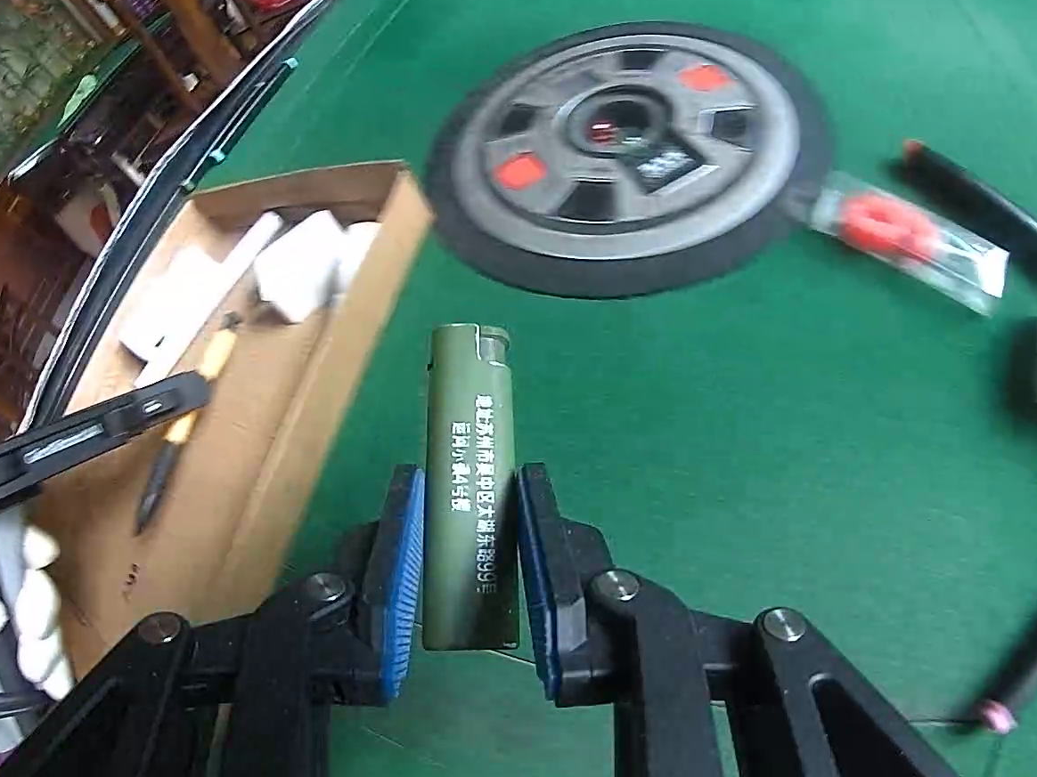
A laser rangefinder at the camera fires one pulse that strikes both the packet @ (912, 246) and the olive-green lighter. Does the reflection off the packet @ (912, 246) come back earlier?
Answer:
no
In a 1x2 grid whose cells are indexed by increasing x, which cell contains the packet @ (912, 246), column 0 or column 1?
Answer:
column 1
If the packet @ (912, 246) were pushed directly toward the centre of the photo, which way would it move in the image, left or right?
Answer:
left
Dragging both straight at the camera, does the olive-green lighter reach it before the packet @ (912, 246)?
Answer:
yes
